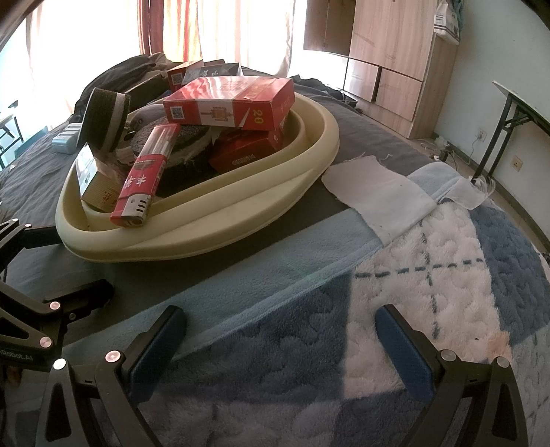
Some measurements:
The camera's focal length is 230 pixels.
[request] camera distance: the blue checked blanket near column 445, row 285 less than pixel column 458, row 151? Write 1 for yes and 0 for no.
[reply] 1
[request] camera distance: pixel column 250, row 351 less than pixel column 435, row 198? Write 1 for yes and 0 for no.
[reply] 1
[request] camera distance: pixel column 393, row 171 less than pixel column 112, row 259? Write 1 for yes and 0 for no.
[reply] 0
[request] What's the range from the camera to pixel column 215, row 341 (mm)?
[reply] roughly 112 millimeters
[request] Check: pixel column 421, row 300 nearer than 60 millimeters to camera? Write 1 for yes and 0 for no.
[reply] 0
